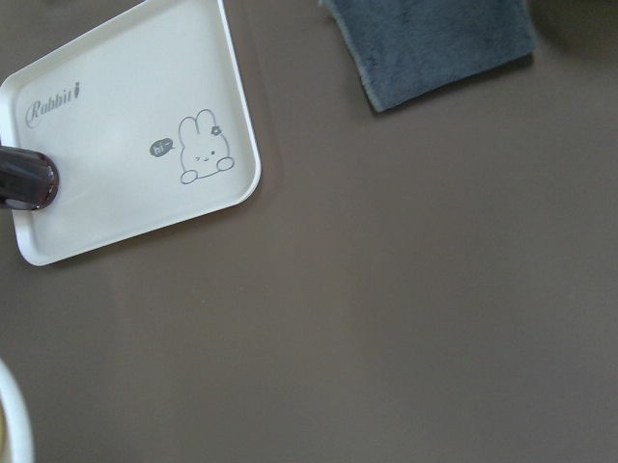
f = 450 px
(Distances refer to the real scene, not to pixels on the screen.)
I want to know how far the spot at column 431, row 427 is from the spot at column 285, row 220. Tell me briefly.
Close to 20.7 centimetres.

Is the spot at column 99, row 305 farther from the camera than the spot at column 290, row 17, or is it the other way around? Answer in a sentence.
It would be the spot at column 99, row 305.

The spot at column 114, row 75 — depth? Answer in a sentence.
It's about 46.9 centimetres away.

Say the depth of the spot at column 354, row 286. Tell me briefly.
Close to 37.3 centimetres.

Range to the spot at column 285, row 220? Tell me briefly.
Maybe 39.7 centimetres.

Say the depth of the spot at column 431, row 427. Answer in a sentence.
It's roughly 34.9 centimetres from the lens.

